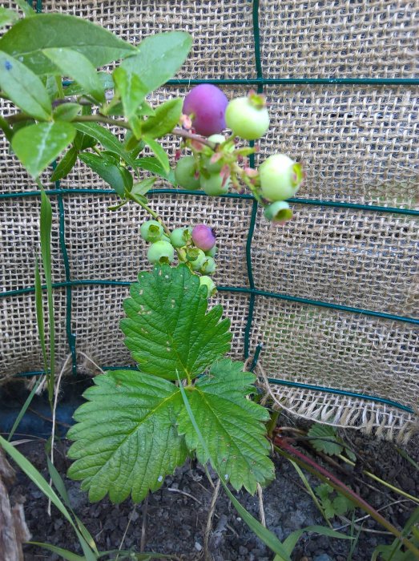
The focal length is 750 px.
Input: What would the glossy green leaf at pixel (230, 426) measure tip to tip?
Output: At its longest, the glossy green leaf at pixel (230, 426) measures roughly 6.0cm.
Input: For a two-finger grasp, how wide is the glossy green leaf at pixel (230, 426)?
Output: A grasp on the glossy green leaf at pixel (230, 426) requires a jaw opening of about 3.9cm.
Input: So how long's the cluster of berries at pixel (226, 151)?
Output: The actual length of the cluster of berries at pixel (226, 151) is close to 4.8cm.
